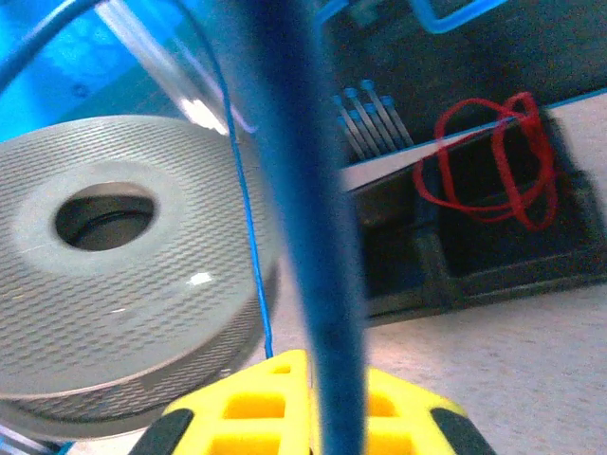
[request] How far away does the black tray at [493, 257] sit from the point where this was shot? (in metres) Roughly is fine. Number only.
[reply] 0.36
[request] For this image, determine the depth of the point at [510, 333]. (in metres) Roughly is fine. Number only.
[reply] 0.30
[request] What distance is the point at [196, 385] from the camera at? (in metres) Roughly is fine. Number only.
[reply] 0.20
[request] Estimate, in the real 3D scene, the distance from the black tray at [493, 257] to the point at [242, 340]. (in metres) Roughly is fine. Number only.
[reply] 0.27
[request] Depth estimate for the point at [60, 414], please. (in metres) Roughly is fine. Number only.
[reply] 0.19
